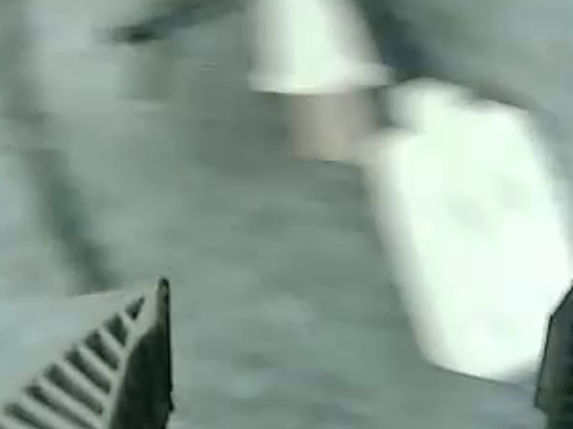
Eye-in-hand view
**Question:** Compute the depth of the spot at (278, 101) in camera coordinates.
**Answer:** 0.18 m.

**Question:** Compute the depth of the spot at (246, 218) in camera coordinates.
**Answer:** 0.18 m.

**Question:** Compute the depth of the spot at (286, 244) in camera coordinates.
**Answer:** 0.18 m.

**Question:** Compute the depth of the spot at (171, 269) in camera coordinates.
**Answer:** 0.18 m.

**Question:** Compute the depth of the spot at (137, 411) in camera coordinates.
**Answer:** 0.10 m.

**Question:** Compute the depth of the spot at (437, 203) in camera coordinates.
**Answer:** 0.19 m.

